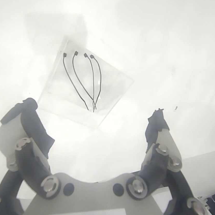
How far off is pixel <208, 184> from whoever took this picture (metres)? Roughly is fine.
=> About 2.34 m.
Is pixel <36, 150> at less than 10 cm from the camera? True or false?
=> True
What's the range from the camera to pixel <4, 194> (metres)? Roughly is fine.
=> Pixel <4, 194> sits about 0.06 m away.
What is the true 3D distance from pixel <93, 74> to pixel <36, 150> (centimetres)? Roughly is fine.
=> About 13 cm.
